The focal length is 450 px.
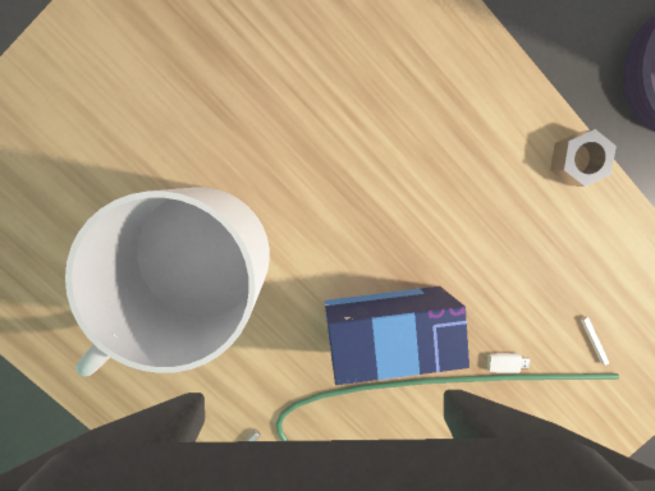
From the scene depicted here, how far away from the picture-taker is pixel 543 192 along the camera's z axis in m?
0.310

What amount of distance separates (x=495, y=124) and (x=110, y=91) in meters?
0.254

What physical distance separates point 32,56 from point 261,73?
0.143 meters

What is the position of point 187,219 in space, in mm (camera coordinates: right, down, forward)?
(-93, -17, 297)

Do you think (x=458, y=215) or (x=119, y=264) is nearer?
(x=119, y=264)

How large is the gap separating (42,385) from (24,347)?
0.030m

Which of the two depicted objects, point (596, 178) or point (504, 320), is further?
point (504, 320)

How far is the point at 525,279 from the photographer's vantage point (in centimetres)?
31.9

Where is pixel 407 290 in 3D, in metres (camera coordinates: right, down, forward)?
(0.056, 0.032, 0.313)

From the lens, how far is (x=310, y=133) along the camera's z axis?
29.7cm

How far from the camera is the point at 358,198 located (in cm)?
30.5

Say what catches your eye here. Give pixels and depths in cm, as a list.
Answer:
- box [397, 335]: 26.5 cm
- mug [165, 278]: 30.2 cm
- nut [596, 161]: 30.0 cm
- plug [507, 362]: 32.1 cm

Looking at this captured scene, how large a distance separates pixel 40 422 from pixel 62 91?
0.229 metres

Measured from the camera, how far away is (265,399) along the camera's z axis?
32.3cm

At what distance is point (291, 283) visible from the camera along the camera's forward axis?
0.311m

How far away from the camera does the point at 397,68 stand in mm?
293

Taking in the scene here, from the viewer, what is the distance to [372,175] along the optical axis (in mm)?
303
